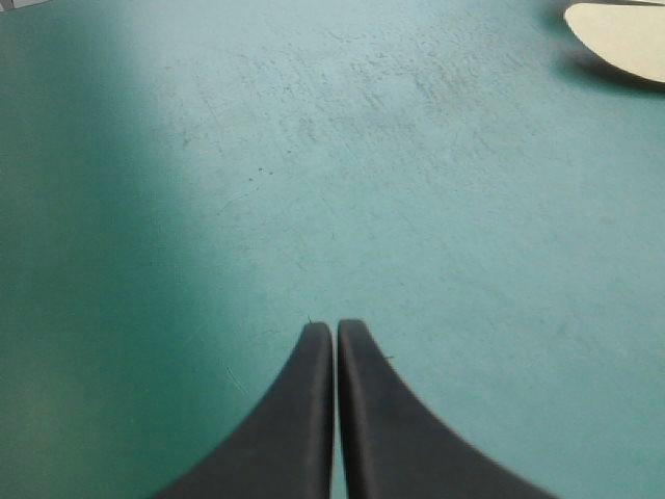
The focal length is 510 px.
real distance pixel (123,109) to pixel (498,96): 13.6 inches
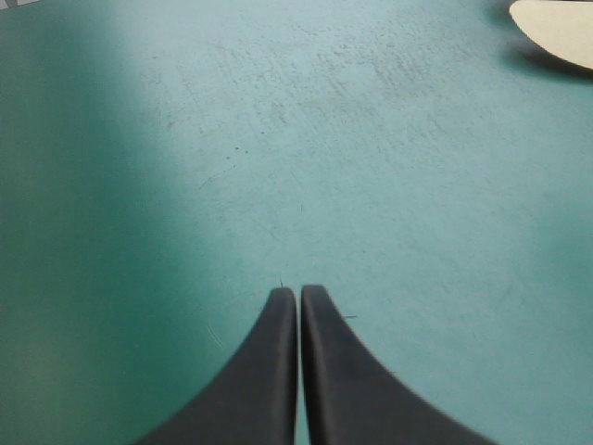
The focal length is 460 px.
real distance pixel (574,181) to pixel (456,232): 4.2 inches
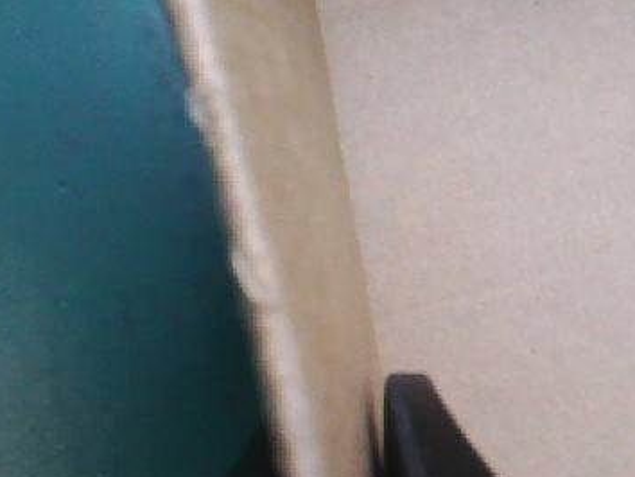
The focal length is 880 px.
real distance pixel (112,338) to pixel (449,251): 2.5 inches
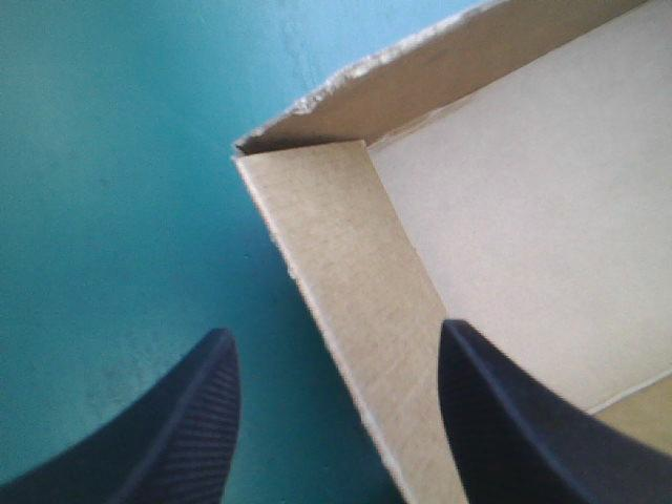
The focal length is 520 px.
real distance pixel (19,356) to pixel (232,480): 5.6 inches
